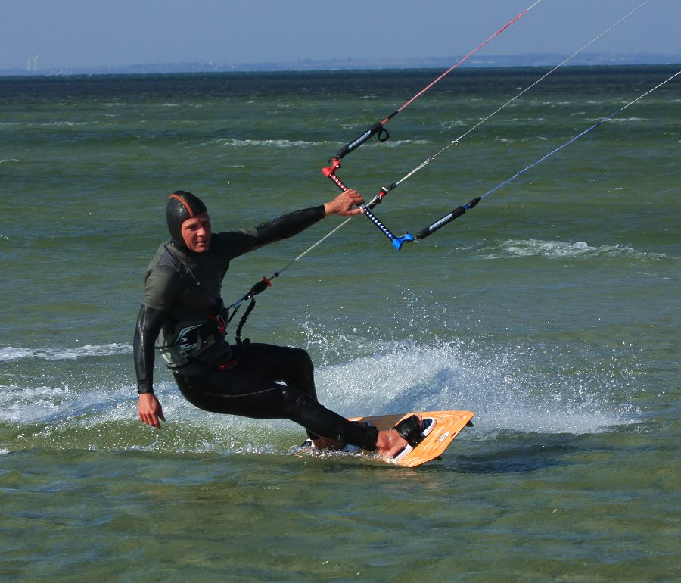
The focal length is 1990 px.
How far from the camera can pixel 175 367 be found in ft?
33.9

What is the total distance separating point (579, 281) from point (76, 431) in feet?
37.3

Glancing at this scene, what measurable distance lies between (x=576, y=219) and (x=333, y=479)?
24.2 metres

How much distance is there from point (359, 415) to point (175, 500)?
374 cm

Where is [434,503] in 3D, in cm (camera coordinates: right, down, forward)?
(45, 101, 946)

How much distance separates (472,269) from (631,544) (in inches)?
676

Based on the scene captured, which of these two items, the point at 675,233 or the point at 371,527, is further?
the point at 675,233

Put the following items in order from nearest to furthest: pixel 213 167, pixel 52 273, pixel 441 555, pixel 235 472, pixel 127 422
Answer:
pixel 441 555 → pixel 235 472 → pixel 127 422 → pixel 52 273 → pixel 213 167

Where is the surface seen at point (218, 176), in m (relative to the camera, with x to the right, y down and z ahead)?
(-3.06, -2.89, 49.84)

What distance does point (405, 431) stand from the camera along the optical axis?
1095 centimetres

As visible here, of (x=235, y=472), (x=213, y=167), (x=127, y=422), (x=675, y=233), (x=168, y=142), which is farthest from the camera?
(x=168, y=142)

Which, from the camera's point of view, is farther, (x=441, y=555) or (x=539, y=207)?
(x=539, y=207)

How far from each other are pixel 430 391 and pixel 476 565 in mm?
6072

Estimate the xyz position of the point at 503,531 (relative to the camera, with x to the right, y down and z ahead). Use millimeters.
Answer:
(708, 1043, 8641)

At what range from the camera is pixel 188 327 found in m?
10.2

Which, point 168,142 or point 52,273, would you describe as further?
point 168,142

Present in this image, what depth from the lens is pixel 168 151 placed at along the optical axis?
211 ft

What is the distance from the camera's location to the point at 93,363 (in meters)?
16.3

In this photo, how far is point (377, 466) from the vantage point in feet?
36.0

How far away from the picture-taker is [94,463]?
11242mm

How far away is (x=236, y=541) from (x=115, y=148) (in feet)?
189

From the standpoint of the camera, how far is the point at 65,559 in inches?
325

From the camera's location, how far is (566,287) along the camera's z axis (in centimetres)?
2234
